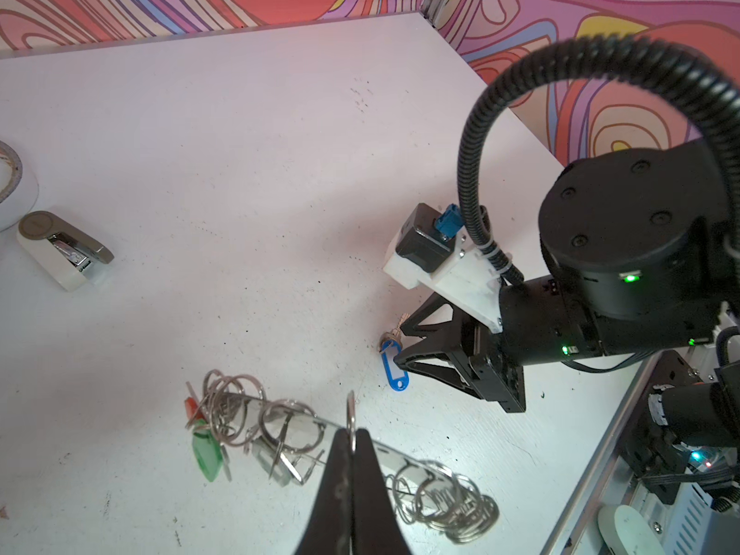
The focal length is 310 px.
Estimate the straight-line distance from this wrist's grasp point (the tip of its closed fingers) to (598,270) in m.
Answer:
0.13

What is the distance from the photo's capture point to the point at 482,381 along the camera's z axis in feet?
0.74

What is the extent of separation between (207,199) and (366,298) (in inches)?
7.99

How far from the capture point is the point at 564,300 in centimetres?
20.3

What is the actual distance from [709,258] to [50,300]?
42.5 centimetres

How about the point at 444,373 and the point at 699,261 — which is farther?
the point at 444,373

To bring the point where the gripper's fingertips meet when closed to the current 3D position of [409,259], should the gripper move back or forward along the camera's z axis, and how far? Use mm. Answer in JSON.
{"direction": "forward", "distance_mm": 112}

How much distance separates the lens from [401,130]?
488mm

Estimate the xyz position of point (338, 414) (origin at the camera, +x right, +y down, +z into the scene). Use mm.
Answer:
(-30, 119, 290)

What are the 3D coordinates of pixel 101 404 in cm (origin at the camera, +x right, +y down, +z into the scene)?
(-21.0, 9.3, 23.1)

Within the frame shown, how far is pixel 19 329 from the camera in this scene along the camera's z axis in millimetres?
230

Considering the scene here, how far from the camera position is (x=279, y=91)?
43.4 centimetres

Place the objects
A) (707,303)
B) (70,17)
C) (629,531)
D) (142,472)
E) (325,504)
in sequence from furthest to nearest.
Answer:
1. (70,17)
2. (629,531)
3. (142,472)
4. (707,303)
5. (325,504)

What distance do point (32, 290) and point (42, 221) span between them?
5.5 cm

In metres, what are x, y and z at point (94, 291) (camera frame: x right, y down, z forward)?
(-0.243, 0.011, 0.258)

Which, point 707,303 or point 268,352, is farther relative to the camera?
point 268,352

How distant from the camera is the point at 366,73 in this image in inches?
20.43

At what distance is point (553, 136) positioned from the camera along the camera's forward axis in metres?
0.66

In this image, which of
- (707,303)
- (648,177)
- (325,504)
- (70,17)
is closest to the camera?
(325,504)

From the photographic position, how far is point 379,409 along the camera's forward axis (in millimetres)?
305

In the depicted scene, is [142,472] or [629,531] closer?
[142,472]

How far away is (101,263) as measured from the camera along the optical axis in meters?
0.27

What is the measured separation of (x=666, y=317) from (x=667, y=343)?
18 millimetres

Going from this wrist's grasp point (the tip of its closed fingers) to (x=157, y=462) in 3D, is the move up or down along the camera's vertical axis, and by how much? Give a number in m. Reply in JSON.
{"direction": "down", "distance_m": 0.083}

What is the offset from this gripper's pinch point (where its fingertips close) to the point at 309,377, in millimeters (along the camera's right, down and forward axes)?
(-51, 39, 199)

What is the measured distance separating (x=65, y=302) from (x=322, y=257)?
0.760 feet

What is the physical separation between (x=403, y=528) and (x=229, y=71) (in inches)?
21.32
